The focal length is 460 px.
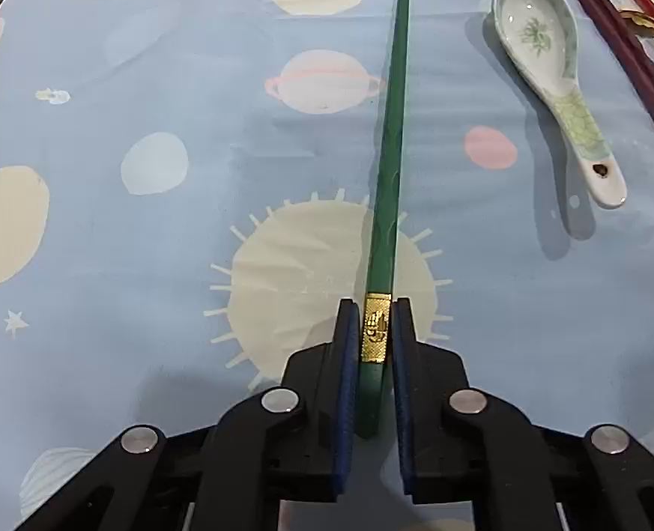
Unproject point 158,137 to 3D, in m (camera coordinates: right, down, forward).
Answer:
(-0.064, -0.045, 0.159)

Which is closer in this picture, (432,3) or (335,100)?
(335,100)

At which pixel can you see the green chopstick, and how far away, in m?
[389,124], 0.156 m

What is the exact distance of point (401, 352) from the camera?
97 mm

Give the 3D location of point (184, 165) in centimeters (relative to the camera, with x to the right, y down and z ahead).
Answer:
(-5.0, -3.4, 15.4)

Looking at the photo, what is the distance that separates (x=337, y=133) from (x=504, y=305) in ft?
0.267

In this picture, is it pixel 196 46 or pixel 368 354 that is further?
pixel 196 46

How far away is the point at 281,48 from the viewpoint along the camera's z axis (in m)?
0.174

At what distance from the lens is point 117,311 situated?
13.6 cm

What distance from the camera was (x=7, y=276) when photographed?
14.0 centimetres

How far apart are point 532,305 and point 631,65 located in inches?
5.23

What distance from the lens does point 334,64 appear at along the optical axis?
17.0 cm

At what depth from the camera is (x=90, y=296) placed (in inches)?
5.43

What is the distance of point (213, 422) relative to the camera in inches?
4.76

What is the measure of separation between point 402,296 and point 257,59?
0.366ft

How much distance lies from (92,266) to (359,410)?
97 millimetres

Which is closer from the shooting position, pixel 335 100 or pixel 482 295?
pixel 482 295

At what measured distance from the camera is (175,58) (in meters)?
0.174
